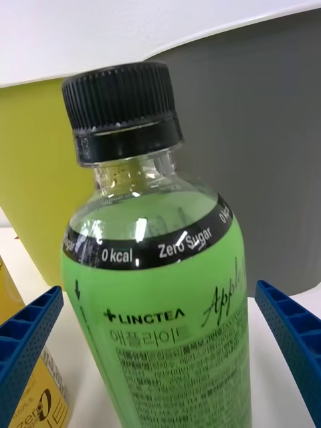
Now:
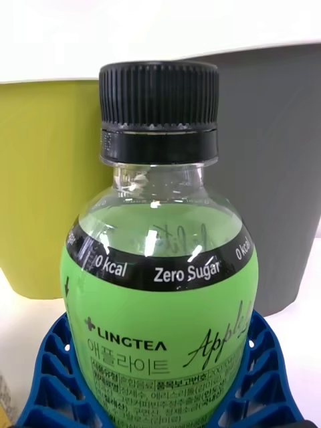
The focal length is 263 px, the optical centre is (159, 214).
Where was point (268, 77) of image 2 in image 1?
[290, 46]
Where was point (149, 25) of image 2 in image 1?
[159, 14]
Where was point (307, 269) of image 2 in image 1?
out of view
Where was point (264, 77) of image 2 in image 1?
[286, 47]
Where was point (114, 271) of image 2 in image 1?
moved
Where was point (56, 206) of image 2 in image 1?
[84, 199]
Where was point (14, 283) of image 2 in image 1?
[48, 277]
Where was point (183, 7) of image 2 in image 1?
out of view
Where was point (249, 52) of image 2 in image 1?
[270, 23]
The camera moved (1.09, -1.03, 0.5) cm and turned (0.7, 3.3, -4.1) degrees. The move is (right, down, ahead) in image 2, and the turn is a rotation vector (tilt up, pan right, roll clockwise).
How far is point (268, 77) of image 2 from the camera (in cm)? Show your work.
Match in image 1: (290, 46)
Lens distortion: small
Corrected for the turn = (290, 46) rotated by (-0.7, -3.3, 4.1) degrees = (282, 64)
Parallax in x = 282 - 268 = 14 px
Pixels from centre = 282 - 159 = 123 px
Depth = (focal length * move right - pixels from centre * move ahead) / parallax = (263 * 1.09 - 123 * 0.5) / 14 = (286.67 - 61.5) / 14 = 225.17 / 14 = 16.1 cm
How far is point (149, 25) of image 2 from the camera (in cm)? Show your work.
Match in image 1: (159, 14)
Lens distortion: too large to triangulate
Estimated depth: about 31.0 cm
